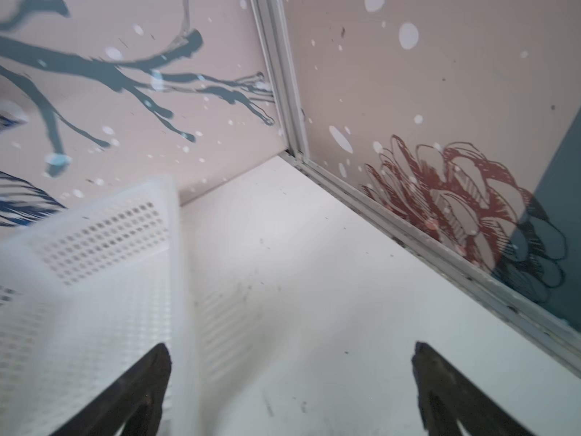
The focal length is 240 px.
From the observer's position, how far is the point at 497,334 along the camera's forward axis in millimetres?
226

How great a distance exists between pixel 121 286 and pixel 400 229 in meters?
0.431

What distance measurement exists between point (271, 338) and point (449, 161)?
27.8 cm

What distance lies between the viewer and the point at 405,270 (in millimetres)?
289

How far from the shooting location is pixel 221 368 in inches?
9.94

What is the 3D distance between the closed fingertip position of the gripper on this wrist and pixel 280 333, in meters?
0.184

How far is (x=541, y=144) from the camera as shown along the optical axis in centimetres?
21.0

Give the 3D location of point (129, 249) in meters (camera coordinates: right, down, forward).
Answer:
(-0.242, 0.044, 0.368)

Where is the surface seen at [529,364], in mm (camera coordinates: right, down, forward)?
(201, 115, 208)

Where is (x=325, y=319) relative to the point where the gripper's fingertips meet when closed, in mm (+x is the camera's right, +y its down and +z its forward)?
(39, 53, 173)

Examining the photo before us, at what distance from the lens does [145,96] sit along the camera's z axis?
0.425m

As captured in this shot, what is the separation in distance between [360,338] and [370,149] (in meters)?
0.265

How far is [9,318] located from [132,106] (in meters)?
0.331

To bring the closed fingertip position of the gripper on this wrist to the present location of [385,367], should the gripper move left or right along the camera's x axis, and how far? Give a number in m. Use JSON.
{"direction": "right", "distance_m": 0.088}

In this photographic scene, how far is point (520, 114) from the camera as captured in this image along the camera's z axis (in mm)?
212

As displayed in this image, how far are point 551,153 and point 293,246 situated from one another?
27.3cm

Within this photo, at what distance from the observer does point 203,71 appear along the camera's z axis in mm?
453

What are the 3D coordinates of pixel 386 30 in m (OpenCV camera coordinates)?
(0.109, -0.198, 0.275)

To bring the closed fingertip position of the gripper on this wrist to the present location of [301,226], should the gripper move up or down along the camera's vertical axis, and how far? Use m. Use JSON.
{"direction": "up", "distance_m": 0.037}

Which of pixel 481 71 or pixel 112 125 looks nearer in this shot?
pixel 481 71

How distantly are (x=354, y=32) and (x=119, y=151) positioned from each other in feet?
1.397

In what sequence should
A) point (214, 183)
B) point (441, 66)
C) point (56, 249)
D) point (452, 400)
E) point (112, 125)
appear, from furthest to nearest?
point (214, 183)
point (112, 125)
point (56, 249)
point (441, 66)
point (452, 400)

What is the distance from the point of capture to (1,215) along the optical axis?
39.0 cm

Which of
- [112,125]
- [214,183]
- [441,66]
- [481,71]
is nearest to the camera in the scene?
[481,71]

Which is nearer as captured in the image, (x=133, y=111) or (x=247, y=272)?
(x=247, y=272)

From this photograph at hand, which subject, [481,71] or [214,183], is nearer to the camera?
[481,71]

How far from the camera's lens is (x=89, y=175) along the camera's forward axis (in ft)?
1.410
